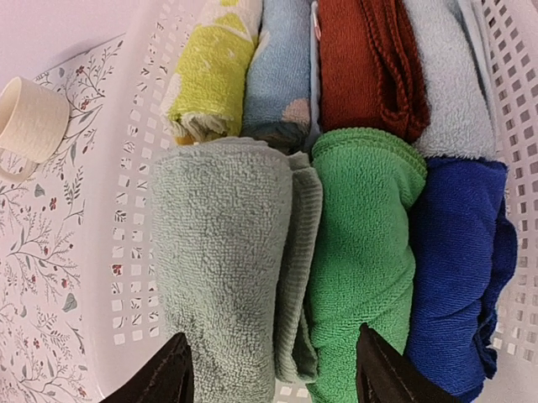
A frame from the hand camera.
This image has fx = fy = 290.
offset to the bright green roll, gripper frame ... 4.0 cm to the right, then 1.6 cm up, then 4.2 cm forward
the pale sage green towel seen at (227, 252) sideways correction ... 1.8 cm to the left
left or right from the gripper to the white basket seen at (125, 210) ... left
Vertical direction from the gripper axis to the pale sage green towel in wrist view ... up
tool tip to the white basket along axis ... 7.2 cm
end effector to the pale sage green towel axial ... 3.0 cm
